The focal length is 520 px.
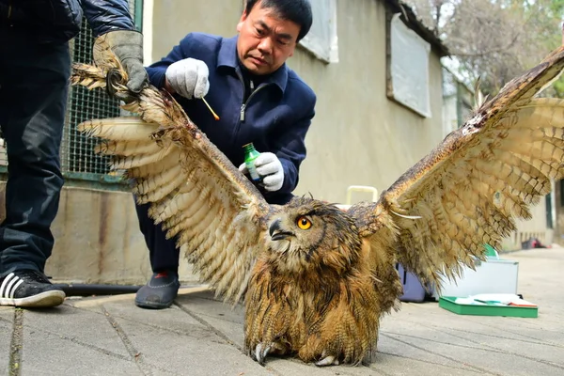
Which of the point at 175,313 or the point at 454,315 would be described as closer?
the point at 175,313

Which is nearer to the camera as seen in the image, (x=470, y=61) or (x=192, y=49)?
(x=192, y=49)

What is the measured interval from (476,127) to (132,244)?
306cm

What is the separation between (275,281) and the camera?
95.8 inches

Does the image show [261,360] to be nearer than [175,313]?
Yes

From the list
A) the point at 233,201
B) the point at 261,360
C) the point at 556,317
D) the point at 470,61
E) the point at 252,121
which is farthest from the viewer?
the point at 470,61

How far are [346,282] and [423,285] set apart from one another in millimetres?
624

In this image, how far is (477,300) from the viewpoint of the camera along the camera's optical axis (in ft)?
13.5

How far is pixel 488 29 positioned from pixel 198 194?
1501 centimetres

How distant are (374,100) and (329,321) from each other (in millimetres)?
6644

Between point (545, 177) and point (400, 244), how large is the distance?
77 cm

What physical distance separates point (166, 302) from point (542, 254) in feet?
40.1

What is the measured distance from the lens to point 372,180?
8.42 metres

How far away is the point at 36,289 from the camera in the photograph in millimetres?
2686

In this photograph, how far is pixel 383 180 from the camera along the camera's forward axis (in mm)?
8758

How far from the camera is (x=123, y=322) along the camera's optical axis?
108 inches

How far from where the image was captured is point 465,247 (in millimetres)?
2691

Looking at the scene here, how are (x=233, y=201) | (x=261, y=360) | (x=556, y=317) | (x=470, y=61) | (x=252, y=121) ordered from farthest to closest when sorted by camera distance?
(x=470, y=61) → (x=556, y=317) → (x=252, y=121) → (x=233, y=201) → (x=261, y=360)

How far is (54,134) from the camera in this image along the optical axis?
3.02 metres

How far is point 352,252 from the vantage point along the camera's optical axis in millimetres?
2408

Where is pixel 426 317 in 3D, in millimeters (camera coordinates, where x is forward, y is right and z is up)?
(3740, 1047, -938)

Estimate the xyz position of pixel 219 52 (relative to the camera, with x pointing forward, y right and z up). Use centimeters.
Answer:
(342, -42, 90)

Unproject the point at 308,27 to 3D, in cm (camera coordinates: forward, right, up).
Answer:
(336, 17, 104)
